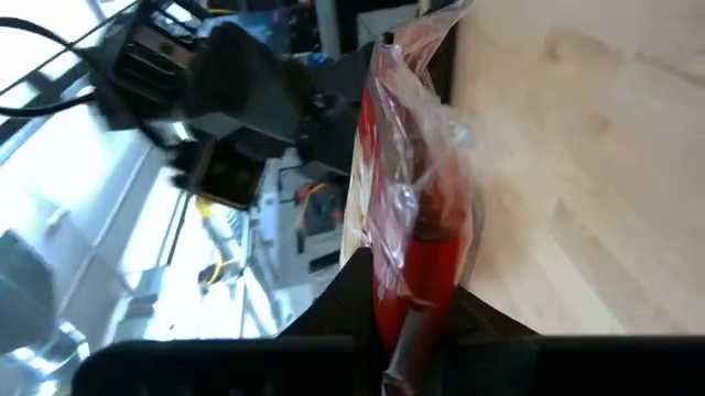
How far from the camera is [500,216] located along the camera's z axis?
1.585 feet

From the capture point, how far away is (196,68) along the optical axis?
0.196 metres

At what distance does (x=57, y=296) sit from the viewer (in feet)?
9.289

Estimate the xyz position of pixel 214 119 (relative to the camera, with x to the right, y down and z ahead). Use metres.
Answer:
(-0.080, -0.046, 0.201)

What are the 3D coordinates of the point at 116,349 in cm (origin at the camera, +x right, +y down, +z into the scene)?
(-2.4, 1.5, 3.5)

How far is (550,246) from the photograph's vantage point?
0.377m

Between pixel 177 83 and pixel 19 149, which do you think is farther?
pixel 19 149

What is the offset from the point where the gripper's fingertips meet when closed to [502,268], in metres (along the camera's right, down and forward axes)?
(0.198, 0.076, 0.393)

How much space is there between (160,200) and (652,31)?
450.4 cm

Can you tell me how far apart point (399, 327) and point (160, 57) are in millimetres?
206

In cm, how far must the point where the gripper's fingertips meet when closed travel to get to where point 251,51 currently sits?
16.0

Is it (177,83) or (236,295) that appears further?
(236,295)

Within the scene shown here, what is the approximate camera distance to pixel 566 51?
302mm

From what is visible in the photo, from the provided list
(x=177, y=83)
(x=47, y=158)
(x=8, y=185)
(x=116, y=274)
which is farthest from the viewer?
(x=116, y=274)

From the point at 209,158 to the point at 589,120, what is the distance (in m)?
0.299

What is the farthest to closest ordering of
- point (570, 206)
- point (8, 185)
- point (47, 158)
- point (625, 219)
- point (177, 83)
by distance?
point (47, 158) > point (8, 185) > point (570, 206) > point (625, 219) > point (177, 83)

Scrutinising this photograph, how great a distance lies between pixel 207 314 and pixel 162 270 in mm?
674

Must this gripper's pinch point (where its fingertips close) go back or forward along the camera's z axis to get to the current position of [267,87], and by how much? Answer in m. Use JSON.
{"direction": "forward", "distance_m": 0.102}

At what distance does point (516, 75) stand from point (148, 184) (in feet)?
14.249

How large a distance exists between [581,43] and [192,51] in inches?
11.46

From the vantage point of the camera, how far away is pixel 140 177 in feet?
12.667

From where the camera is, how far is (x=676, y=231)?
9.00 inches

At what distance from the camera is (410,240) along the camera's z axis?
63 millimetres

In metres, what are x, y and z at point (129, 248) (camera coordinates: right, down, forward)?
(-2.289, 0.472, 3.587)

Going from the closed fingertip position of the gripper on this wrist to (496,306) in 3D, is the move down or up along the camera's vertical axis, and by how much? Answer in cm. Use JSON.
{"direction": "down", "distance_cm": 14.3}

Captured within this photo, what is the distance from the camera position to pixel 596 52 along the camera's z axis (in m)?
0.270

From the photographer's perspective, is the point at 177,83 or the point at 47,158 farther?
the point at 47,158
